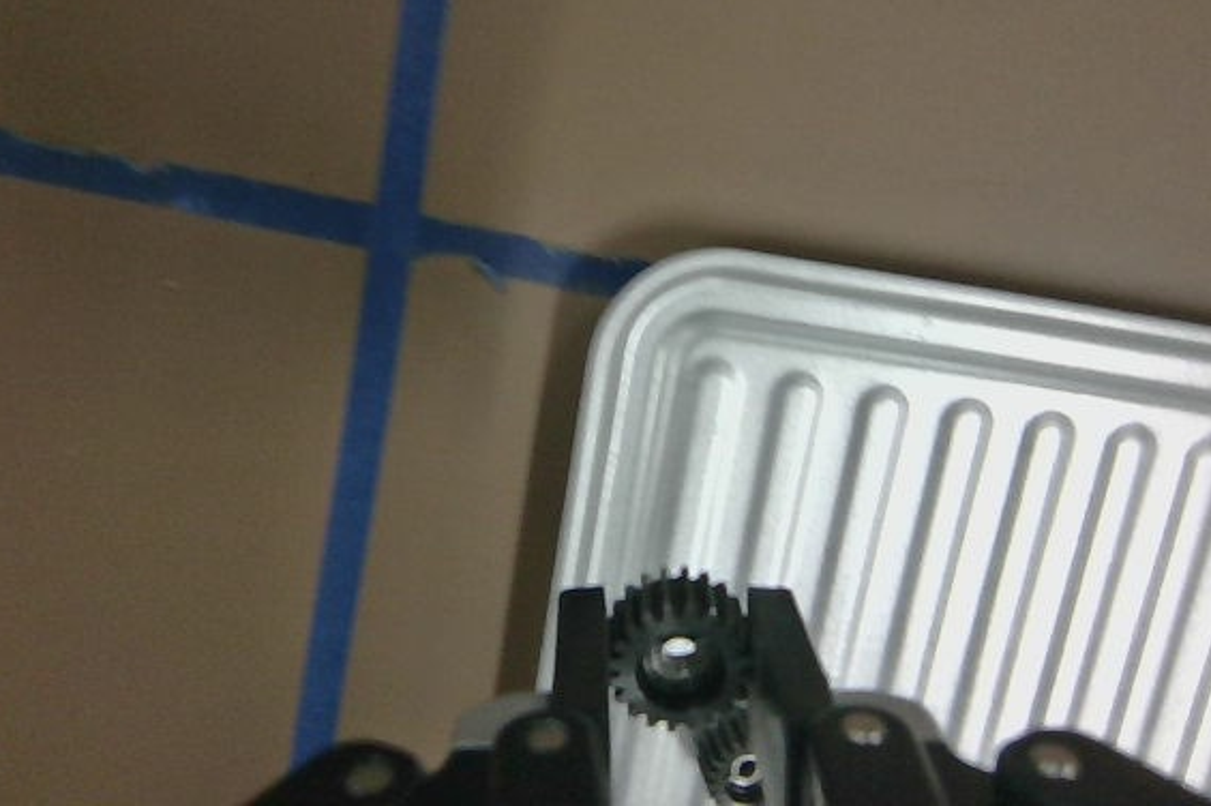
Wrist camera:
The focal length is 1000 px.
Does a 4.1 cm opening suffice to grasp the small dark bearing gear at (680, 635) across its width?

Yes.

